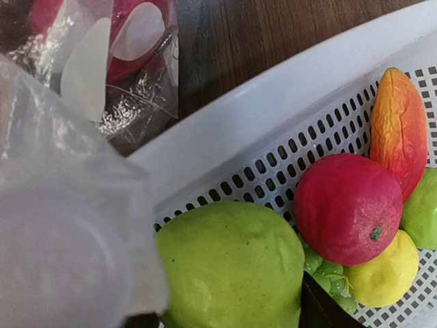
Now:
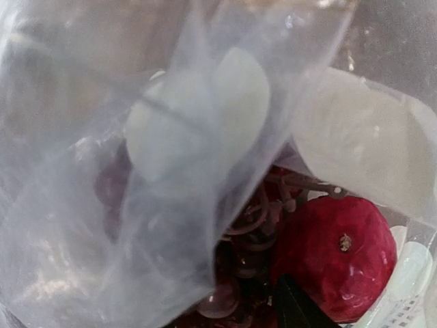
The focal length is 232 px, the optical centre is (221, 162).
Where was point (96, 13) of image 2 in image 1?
out of view
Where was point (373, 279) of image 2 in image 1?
moved
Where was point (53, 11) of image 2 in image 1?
out of view
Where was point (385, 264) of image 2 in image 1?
moved
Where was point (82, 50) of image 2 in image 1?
out of view
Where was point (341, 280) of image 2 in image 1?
moved
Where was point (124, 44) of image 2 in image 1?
out of view
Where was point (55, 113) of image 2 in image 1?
out of view
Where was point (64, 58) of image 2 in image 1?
out of view
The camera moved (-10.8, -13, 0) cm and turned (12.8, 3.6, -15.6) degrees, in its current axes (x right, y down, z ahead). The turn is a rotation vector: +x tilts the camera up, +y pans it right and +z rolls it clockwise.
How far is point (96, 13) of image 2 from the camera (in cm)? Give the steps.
Same point in image 1: out of view, so can't triangulate
Depth ~ 11.8 cm
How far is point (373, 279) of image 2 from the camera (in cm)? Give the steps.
Same point in image 1: it moved, so can't triangulate
Depth ~ 7.7 cm
